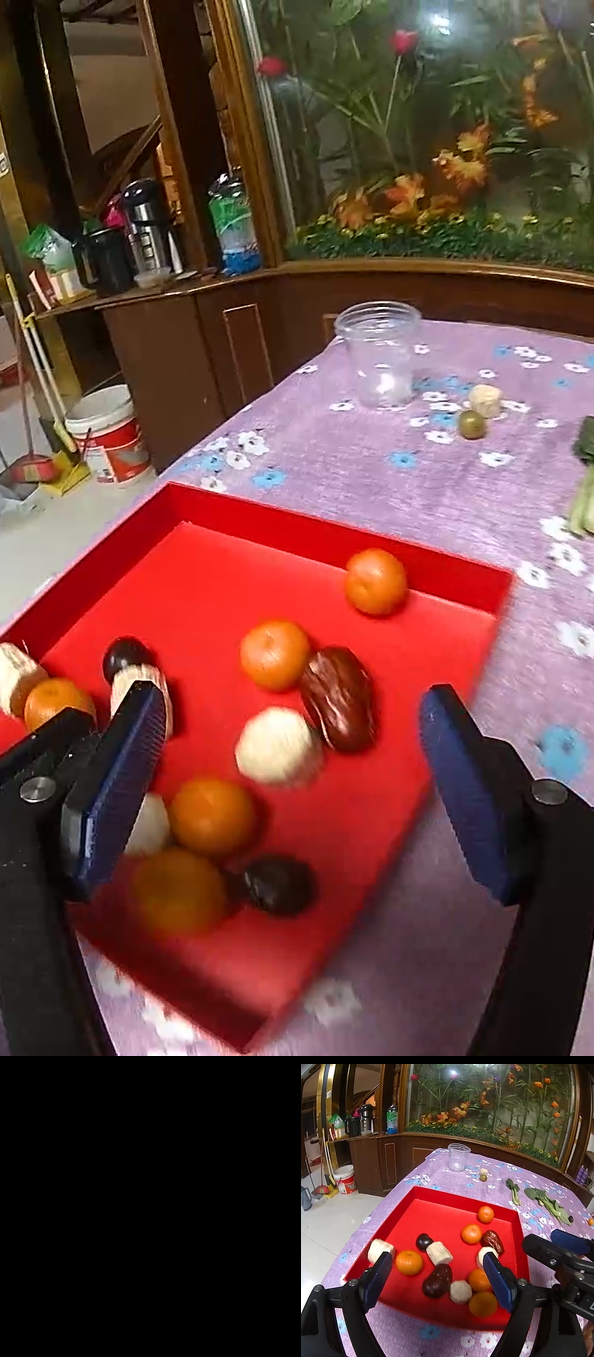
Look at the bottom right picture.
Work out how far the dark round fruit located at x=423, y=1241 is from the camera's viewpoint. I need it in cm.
It's about 19.8 cm away.
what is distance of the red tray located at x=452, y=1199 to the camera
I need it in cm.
Roughly 29.1 cm.
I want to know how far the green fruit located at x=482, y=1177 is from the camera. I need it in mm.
Looks like 426 mm.
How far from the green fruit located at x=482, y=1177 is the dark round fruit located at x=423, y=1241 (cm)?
The distance is about 31.1 cm.
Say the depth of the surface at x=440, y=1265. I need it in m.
I'd estimate 0.168 m.
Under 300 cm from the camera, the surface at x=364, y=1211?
yep
